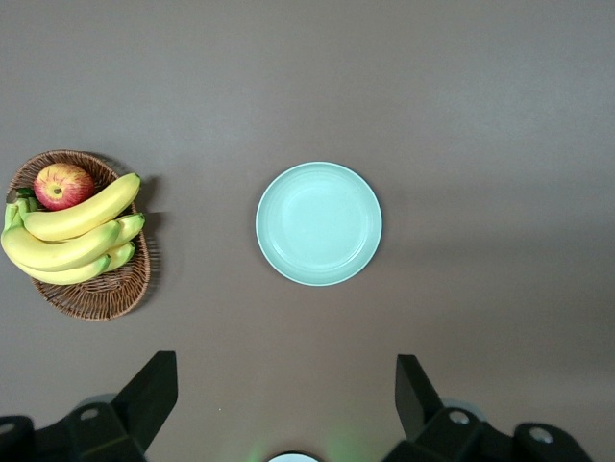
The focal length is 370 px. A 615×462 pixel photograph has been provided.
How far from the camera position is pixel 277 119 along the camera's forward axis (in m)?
0.579

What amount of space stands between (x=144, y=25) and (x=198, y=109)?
0.141m

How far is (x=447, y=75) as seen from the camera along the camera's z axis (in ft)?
1.853

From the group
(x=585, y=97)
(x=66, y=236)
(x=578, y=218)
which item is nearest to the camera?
(x=66, y=236)

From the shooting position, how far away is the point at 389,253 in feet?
2.049

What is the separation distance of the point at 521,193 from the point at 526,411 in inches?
16.01

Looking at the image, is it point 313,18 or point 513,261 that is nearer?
point 313,18

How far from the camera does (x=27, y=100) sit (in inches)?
22.55

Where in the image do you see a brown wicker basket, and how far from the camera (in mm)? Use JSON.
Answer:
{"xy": [106, 294], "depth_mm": 629}

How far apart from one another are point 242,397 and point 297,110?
1.687 feet

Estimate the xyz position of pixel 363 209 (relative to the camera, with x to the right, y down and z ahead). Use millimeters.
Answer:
(85, -41, 600)

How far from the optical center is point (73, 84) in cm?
56.8

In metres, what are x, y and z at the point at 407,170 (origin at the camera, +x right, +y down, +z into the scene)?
(0.156, -0.103, 0.596)

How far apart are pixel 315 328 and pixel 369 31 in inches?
19.10

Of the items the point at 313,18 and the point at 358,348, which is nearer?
the point at 313,18

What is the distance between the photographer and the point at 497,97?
1.873 ft

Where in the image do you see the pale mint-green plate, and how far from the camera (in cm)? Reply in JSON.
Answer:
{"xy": [318, 224], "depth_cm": 61.0}

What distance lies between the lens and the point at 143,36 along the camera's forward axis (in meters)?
0.554

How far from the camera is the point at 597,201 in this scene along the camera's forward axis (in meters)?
0.604
